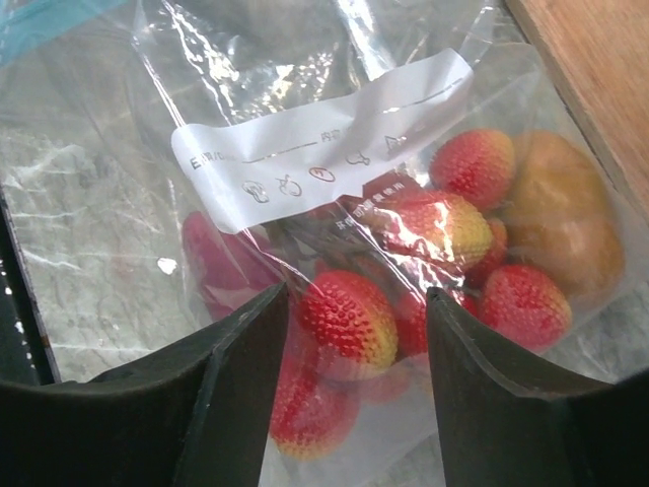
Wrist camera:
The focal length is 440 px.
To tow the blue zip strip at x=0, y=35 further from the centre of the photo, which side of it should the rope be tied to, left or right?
Left.
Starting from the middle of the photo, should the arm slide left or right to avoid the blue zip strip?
Right.
